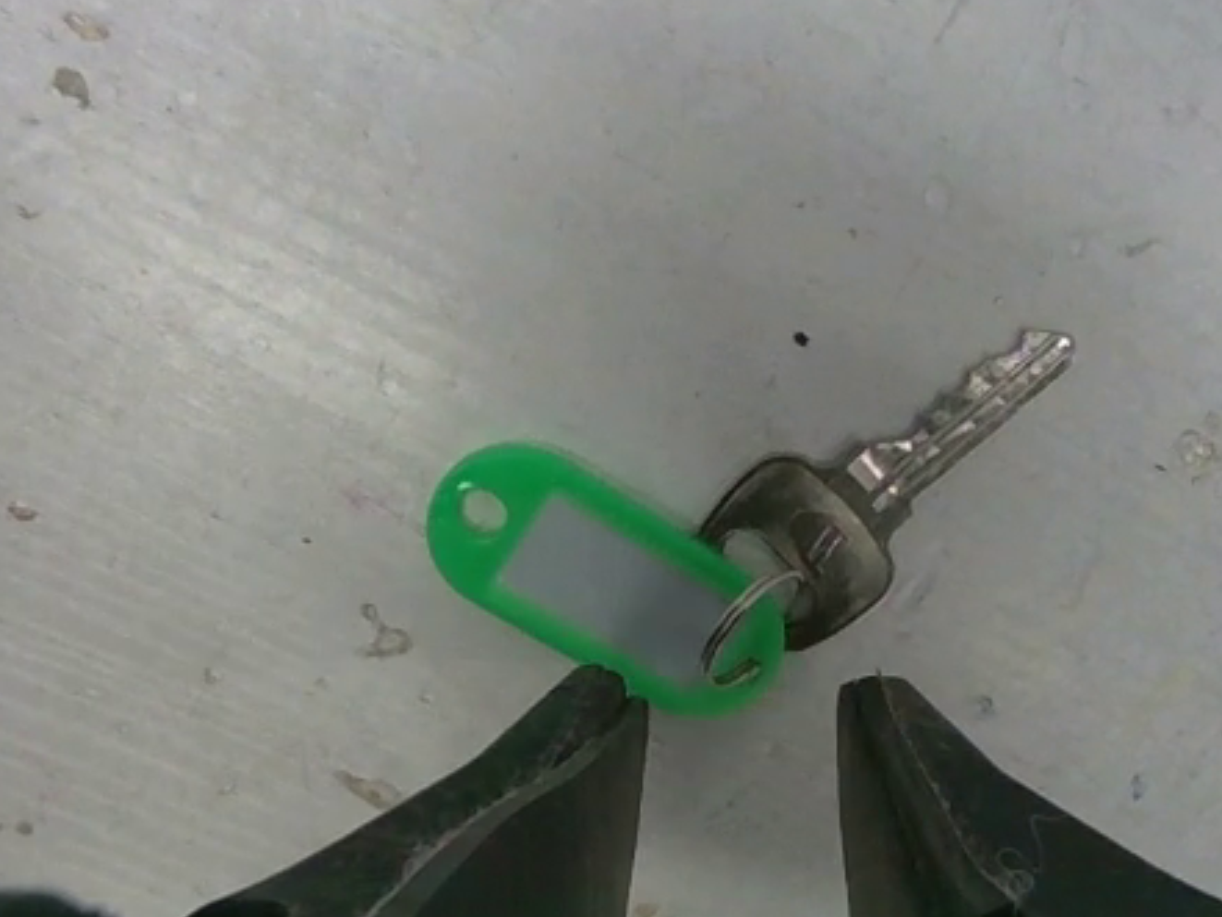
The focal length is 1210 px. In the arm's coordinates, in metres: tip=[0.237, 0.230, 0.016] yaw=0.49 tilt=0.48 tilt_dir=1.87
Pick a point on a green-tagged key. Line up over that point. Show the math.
Green-tagged key: at (583, 569)
Where the gripper would land: (728, 654)
Gap right in the image ≈ -0.018 m
Gap up in the image ≈ 0.012 m
Image right, in the arm's axes = (cos(yaw), sin(yaw)) = (cos(0.49), sin(0.49)) = (0.882, 0.471)
Image up, in the arm's axes = (-sin(yaw), cos(yaw)) = (-0.471, 0.882)
Move = gap right × image right + gap up × image up = -0.018 × (0.882, 0.471) + 0.012 × (-0.471, 0.882) = (-0.022, 0.002) m
Target = tip + move = (0.237, 0.230) + (-0.022, 0.002) = (0.215, 0.232) m
Distance to move = √((-0.022)² + 0.002²) = 0.022 m
Lined up before moving (within 0.02 m)? 0.022 ≥ 0.02, so no
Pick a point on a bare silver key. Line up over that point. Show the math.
Bare silver key: at (829, 513)
Where the gripper would land: (728, 654)
Gap right in the image ≈ 0.013 m
Gap up in the image ≈ 0.019 m
Image right, in the arm's axes = (cos(yaw), sin(yaw)) = (cos(0.49), sin(0.49)) = (0.882, 0.471)
Image up, in the arm's axes = (-sin(yaw), cos(yaw)) = (-0.471, 0.882)
Move = gap right × image right + gap up × image up = 0.013 × (0.882, 0.471) + 0.019 × (-0.471, 0.882) = (0.003, 0.023) m
Target = tip + move = (0.237, 0.230) + (0.003, 0.023) = (0.240, 0.253) m
Distance to move = √(0.003² + 0.023²) = 0.023 m
Lined up before moving (within 0.02 m)? 0.023 ≥ 0.02, so no
